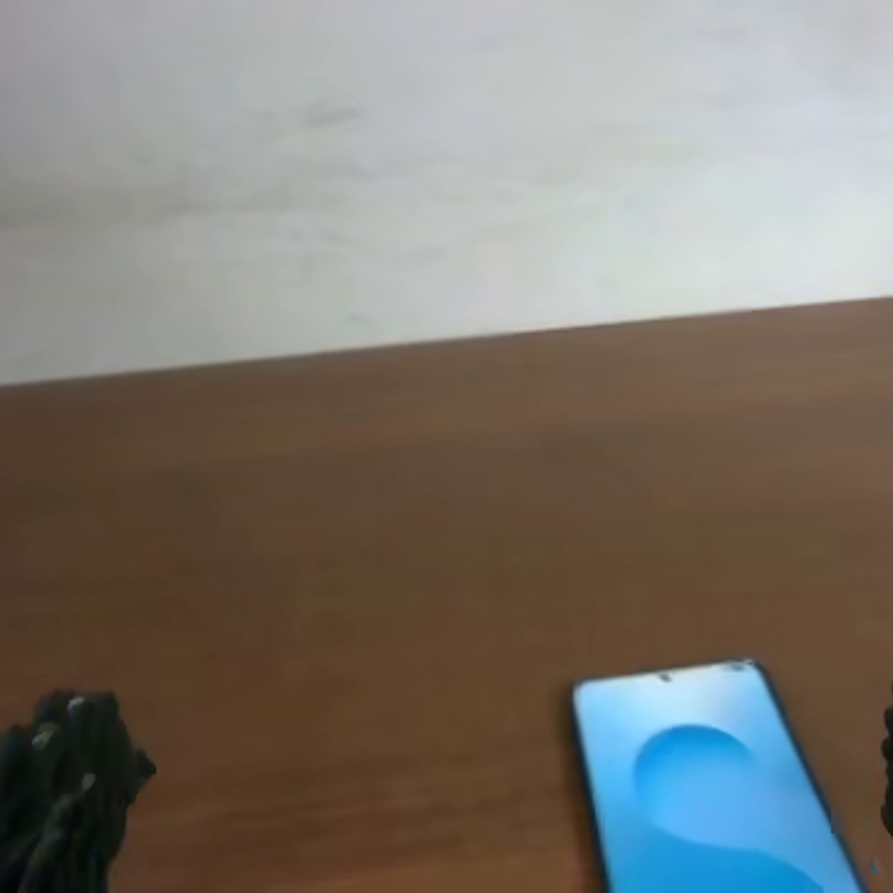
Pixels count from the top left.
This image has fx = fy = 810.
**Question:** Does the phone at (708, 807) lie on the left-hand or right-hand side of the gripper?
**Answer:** right

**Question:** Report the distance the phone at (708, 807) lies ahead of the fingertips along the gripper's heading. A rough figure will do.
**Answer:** 4 inches

